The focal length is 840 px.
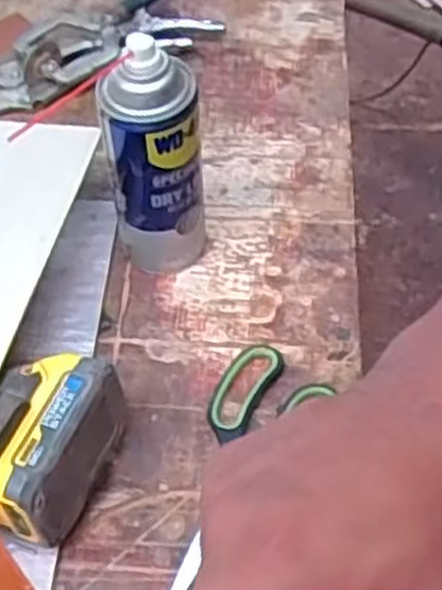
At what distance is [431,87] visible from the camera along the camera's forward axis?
201.5cm

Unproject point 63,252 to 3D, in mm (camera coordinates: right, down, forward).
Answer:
(-121, -33, 643)

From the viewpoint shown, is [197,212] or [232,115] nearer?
[197,212]

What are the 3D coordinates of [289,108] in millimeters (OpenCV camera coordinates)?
(59, -162, 740)

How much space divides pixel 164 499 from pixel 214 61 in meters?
0.421

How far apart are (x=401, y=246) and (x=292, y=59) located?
3.343 ft

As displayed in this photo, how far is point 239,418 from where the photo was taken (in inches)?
22.22

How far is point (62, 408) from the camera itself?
475 millimetres

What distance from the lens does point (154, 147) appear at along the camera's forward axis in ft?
1.730

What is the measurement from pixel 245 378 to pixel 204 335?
0.046m

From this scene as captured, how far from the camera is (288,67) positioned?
769 millimetres

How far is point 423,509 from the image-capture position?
0.754 feet

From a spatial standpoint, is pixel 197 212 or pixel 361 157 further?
pixel 361 157

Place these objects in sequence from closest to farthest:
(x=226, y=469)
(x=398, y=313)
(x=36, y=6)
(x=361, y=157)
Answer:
(x=226, y=469) < (x=36, y=6) < (x=398, y=313) < (x=361, y=157)

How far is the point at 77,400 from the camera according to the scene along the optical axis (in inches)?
18.68

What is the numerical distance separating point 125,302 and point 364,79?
1597mm

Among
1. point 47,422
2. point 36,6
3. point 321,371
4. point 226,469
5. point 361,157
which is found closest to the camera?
point 226,469

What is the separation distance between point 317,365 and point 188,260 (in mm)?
125

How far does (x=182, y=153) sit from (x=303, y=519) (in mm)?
352

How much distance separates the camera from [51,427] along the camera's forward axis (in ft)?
1.537

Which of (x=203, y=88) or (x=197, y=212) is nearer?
(x=197, y=212)

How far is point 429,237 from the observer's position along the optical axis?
175.3cm

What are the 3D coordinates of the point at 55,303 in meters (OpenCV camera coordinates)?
(-0.122, 0.006, 0.618)
